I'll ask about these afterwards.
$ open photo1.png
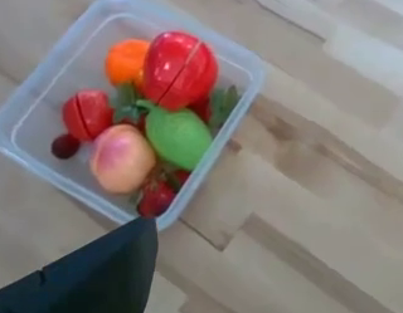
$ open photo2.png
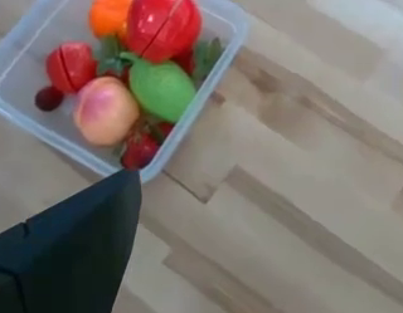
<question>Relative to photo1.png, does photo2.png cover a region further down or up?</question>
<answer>down</answer>
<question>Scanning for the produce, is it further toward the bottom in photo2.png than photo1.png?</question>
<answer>no</answer>
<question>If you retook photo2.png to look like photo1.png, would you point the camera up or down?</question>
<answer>up</answer>
